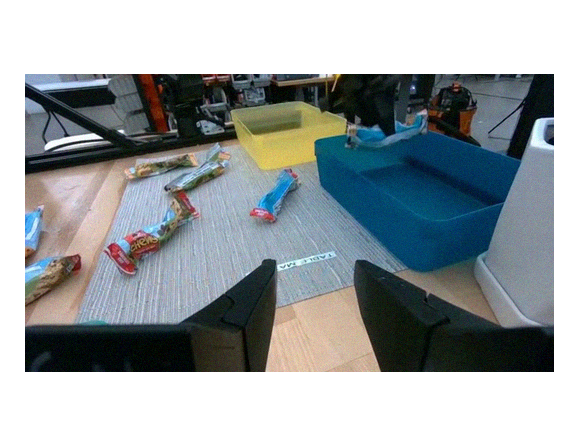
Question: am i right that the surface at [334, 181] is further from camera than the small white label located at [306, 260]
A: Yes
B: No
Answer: A

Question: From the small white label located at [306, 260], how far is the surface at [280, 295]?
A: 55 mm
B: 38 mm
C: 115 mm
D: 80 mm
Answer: A

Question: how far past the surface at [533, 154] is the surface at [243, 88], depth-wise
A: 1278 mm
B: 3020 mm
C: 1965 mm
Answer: C

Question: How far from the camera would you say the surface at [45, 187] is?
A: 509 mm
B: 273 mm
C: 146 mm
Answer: A

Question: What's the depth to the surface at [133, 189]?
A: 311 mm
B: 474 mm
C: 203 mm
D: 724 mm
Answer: B

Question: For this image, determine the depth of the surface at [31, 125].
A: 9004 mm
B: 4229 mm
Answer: B

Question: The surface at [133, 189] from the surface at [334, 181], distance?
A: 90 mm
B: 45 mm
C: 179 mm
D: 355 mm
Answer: D

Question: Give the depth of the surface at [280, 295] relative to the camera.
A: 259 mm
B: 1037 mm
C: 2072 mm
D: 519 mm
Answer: A

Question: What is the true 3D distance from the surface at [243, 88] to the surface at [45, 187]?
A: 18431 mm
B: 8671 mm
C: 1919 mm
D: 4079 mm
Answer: C

